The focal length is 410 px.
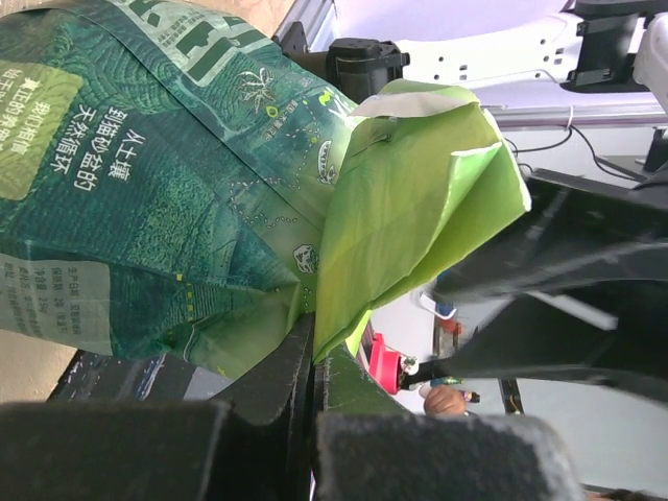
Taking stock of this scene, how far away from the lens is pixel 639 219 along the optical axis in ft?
0.545

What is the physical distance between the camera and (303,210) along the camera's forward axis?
14.6cm

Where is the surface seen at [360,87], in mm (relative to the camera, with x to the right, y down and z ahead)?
(22, -181, 440)

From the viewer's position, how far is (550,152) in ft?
2.666

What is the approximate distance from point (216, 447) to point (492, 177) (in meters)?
0.074

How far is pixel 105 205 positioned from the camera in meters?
0.133

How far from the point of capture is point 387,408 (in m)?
0.034

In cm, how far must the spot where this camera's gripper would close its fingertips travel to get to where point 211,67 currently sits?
10.8

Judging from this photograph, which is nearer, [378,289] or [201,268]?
[378,289]

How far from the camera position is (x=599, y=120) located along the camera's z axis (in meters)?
0.737

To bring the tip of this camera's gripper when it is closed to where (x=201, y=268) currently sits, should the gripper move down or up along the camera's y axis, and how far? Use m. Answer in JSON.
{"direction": "up", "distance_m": 0.019}

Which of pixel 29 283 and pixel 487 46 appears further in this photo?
pixel 487 46

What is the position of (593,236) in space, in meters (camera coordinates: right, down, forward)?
(0.109, -0.008, 0.175)

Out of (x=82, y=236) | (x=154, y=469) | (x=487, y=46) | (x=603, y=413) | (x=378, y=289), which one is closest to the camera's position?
(x=154, y=469)

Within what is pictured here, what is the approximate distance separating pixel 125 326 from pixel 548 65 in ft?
1.603

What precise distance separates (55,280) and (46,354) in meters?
0.122

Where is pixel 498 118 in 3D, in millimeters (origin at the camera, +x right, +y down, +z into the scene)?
(306, -263, 785)

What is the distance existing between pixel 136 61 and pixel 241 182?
0.063 meters

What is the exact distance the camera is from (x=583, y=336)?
0.213 m

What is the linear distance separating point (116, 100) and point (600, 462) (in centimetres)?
298.1

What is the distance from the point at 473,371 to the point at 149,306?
0.162 metres

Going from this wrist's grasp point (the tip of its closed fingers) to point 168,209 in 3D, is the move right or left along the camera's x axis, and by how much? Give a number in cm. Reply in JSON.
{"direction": "left", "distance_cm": 4.9}

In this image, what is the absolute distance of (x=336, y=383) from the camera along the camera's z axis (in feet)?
0.274

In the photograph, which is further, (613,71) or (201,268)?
(613,71)

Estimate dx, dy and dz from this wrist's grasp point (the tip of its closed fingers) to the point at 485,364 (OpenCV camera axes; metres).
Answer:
(0.086, 0.035, 0.068)

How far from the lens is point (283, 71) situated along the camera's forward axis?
0.173 m

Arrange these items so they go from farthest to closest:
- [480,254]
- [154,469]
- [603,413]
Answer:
[603,413], [480,254], [154,469]
